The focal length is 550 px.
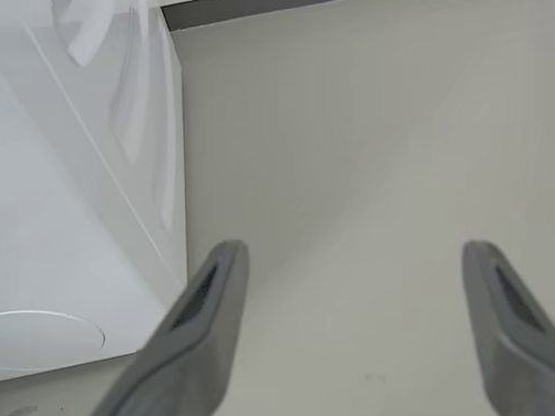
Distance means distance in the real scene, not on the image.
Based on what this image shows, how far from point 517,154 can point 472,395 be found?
31.4cm

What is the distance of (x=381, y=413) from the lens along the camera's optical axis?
0.485m

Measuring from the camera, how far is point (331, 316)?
555 mm

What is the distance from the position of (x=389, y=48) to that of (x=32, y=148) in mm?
612

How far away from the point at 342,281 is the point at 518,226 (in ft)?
0.676

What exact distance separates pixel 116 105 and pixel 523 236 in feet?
1.404

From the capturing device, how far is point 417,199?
2.067ft

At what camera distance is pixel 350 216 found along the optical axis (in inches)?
24.94

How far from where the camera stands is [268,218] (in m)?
0.654

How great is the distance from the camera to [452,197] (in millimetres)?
622

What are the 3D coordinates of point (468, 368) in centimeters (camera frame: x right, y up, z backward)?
(17.9, -15.2, -49.4)

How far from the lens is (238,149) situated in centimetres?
73.6

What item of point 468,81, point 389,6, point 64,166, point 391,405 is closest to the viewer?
point 64,166

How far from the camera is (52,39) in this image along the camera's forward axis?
1.218 feet

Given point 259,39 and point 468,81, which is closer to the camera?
point 468,81

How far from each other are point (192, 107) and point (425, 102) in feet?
1.086

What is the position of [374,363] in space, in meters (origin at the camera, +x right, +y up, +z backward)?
(0.093, -0.150, -0.515)

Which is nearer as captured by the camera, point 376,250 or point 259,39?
point 376,250

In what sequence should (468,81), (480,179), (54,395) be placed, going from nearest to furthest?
(54,395) → (480,179) → (468,81)

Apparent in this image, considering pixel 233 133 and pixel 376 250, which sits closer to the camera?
pixel 376 250

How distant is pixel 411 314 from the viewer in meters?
0.539

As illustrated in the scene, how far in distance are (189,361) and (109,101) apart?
413 mm

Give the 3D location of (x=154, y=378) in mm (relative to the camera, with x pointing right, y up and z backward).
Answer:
(-18, -25, -82)
